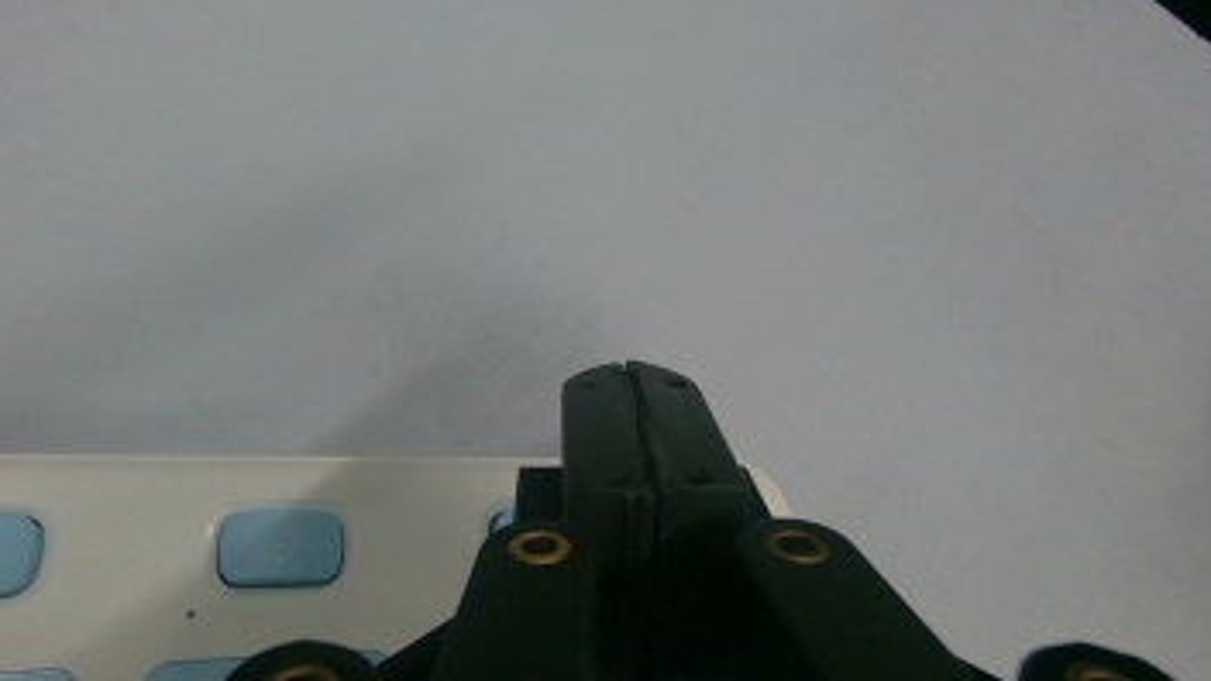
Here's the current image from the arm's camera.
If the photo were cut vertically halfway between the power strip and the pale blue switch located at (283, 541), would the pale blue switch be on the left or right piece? right
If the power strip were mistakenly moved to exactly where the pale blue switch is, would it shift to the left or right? right
